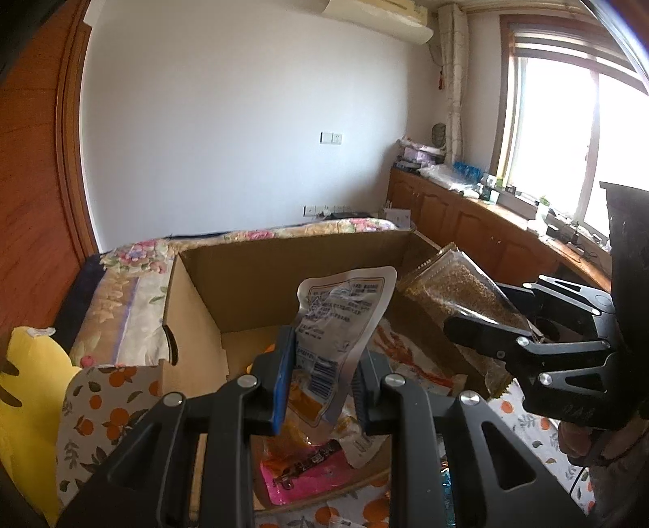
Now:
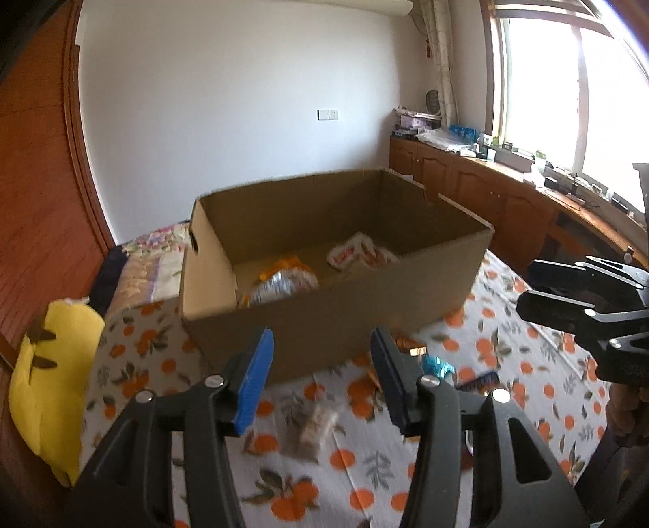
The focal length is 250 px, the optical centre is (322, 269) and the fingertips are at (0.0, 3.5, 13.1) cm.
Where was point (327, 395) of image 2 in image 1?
[342, 521]
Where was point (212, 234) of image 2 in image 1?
[196, 301]
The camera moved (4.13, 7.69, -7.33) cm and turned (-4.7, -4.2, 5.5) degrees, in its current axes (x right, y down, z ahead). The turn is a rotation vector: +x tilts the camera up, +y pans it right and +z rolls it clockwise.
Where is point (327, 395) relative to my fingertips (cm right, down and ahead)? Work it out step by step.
Match in image 1: (342, 521)
Lens distortion: too large to triangulate
Depth ~ 21.8 cm
Right of the camera ~ 0.4 cm
Down from the camera ~ 12.0 cm
From the fingertips = (right, down, depth) - fingertips = (0.4, 12.0, 21.8) - (0.0, 3.5, 13.1) = (0.4, 8.5, 8.7) cm
Between the fingers? no
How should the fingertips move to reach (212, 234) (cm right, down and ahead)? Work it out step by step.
Match in image 1: (196, 301)
Lens distortion: too large to triangulate
Depth ~ 32.4 cm
Right of the camera ~ -15.4 cm
Down from the camera ~ -4.8 cm
From the fingertips = (right, down, depth) - fingertips = (-15.4, -4.8, 32.4) - (0.0, 3.5, 13.1) = (-15.4, -8.3, 19.3) cm
Between the fingers? no
